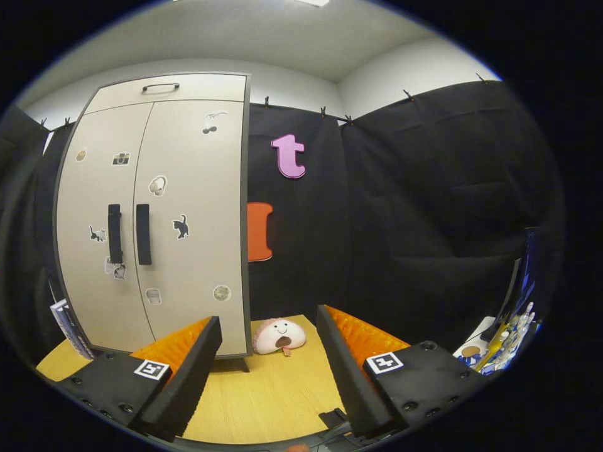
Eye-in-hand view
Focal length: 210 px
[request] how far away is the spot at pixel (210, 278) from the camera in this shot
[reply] 492 mm
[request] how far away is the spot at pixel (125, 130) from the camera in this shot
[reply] 362 mm
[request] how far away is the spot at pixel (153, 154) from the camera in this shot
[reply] 425 mm
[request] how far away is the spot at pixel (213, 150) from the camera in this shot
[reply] 496 mm
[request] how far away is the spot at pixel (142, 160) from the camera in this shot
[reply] 410 mm
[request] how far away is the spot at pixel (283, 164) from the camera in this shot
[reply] 1144 mm
